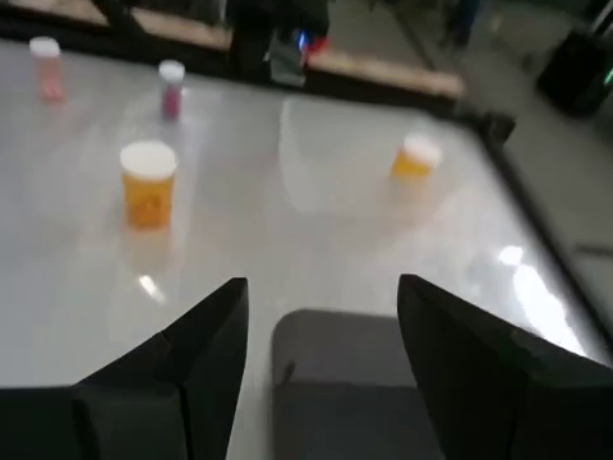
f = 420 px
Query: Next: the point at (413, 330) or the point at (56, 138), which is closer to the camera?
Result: That would be the point at (413, 330).
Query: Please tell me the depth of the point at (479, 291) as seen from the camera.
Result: Approximately 408mm.
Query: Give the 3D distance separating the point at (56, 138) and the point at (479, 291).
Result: Somewhere around 448mm.
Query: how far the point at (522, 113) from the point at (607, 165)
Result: Around 611mm.
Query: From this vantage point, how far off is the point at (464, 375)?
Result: About 81mm.
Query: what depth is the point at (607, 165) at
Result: That's 2639mm.
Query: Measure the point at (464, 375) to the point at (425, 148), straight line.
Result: About 396mm, straight-line.
